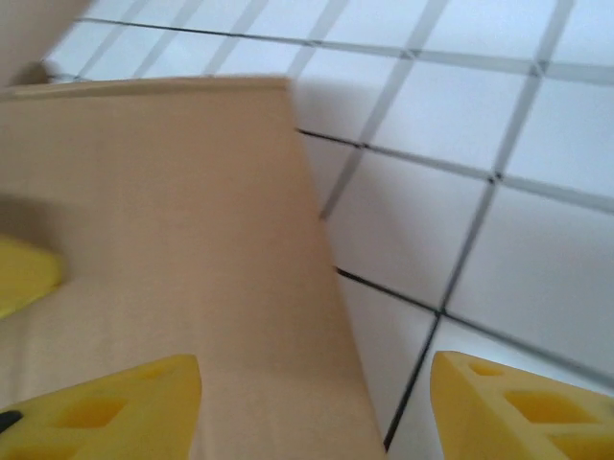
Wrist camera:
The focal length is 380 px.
* **nearer to lens (point x=80, y=316 / the box @ x=172, y=220):** Point x=80, y=316
* **viewer distance to point x=353, y=299:** 0.25 meters
* **point x=440, y=294 camera distance:** 0.23 meters
* **camera-to-point x=531, y=444 distance:** 0.05 meters
* **point x=515, y=300 camera range:** 0.22 meters
* **sensor-to-point x=167, y=113 distance:** 0.24 meters
* **point x=137, y=102 distance from viewpoint:** 0.24 meters
